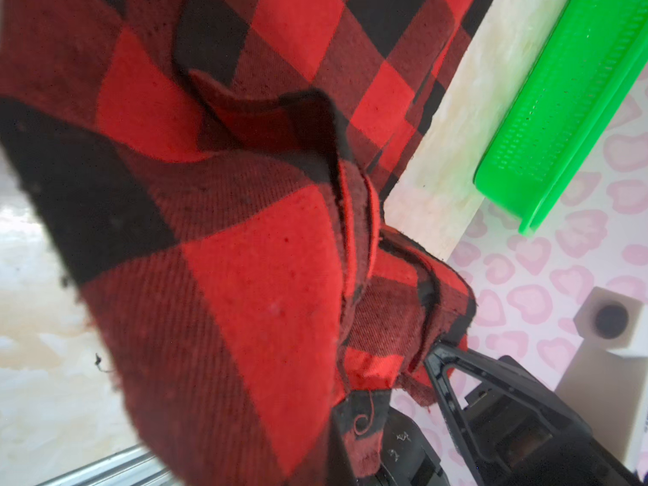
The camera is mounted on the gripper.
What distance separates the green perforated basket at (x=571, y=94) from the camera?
38.2 cm
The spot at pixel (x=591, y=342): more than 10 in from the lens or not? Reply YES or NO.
NO
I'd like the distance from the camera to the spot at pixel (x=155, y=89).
9.8 cm
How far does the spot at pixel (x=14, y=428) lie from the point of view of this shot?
12.9 cm
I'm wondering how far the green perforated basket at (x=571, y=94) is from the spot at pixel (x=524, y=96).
5.1 cm
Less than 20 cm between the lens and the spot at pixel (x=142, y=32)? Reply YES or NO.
YES
